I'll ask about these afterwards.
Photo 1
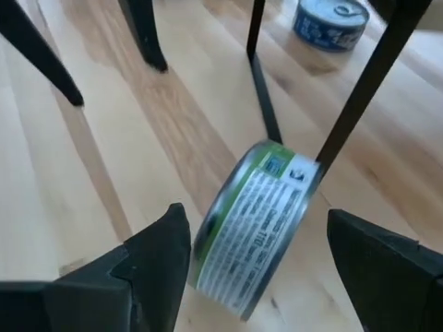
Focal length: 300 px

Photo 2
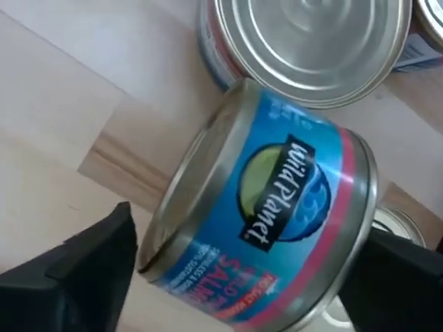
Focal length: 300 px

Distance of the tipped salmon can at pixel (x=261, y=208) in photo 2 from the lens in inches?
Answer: Approximately 2.9 in.
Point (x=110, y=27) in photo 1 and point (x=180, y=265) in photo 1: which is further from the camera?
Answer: Point (x=110, y=27) in photo 1.
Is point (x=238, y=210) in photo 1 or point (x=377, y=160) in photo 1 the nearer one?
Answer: Point (x=238, y=210) in photo 1.
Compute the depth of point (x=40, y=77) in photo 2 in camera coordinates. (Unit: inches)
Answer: Approximately 5.0 in.
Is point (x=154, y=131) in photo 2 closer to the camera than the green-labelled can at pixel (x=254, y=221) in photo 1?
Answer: No.
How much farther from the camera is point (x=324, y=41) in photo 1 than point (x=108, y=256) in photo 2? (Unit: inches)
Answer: 9.7 in.
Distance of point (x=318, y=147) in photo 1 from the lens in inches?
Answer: Approximately 9.9 in.
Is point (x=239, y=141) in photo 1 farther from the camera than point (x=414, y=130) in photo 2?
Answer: Yes.
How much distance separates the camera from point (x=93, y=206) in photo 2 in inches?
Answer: Approximately 5.4 in.
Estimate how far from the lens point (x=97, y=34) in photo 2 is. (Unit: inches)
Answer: Approximately 5.2 in.
